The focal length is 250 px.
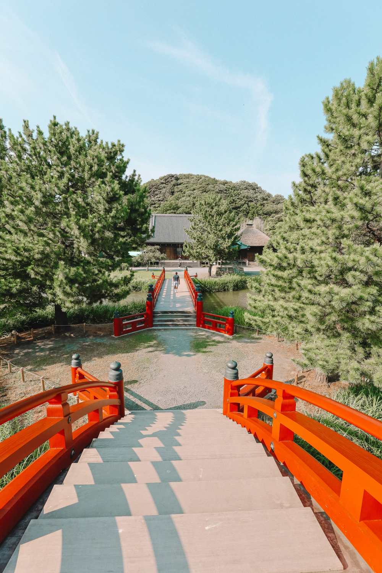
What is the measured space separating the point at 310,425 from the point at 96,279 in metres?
8.26

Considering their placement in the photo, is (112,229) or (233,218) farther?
(233,218)

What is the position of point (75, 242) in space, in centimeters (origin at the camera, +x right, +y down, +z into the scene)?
(-407, -155, 880)

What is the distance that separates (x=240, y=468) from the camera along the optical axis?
248 centimetres

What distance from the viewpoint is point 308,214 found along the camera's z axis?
6.02m

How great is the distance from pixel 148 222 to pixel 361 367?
9.20 metres

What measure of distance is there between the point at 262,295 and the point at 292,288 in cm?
232

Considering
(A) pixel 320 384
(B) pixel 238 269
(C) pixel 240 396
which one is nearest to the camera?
(C) pixel 240 396

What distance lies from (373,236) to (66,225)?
8404 mm

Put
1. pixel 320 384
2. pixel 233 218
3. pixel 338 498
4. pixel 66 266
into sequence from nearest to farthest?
pixel 338 498 < pixel 320 384 < pixel 66 266 < pixel 233 218

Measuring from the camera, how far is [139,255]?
28.2 m

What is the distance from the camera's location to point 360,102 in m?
5.76

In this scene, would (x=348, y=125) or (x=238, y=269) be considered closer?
(x=348, y=125)

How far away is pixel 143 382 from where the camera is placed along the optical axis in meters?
7.25

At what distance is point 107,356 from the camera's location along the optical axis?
8.92 metres

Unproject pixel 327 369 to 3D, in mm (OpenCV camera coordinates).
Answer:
(3073, 1878, 5641)

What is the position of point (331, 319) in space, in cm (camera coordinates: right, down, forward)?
(309, 73, 551)

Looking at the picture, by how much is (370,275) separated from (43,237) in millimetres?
9294

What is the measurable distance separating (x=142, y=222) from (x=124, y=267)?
2.13m

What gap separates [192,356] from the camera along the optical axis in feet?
29.4

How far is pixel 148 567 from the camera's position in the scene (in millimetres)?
1325

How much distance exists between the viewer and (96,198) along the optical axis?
8.88m

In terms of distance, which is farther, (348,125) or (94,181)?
(94,181)
